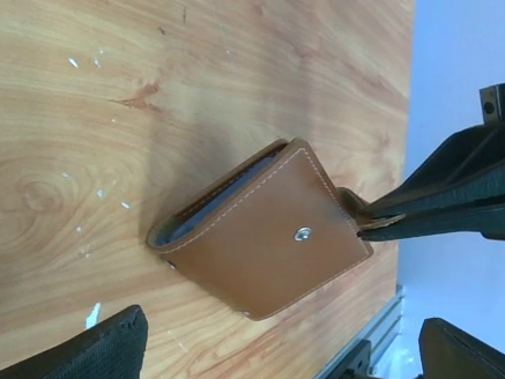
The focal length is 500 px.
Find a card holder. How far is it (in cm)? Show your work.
Pixel: (261, 242)
Edges: (198, 282), (336, 189)
Span in pixels = √((336 - 198)² + (282 - 189)²) = 166 px
Actual span ≈ 7.7 cm
Depth = focal length × actual span / span in pixels = 500 × 7.7 / 166 = 23.2 cm
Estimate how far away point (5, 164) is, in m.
0.148
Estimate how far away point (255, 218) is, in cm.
21.3
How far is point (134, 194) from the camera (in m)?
0.201
